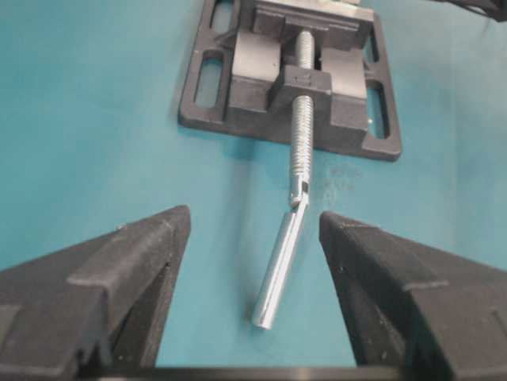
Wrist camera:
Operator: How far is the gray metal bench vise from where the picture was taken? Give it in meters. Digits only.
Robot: 0.348
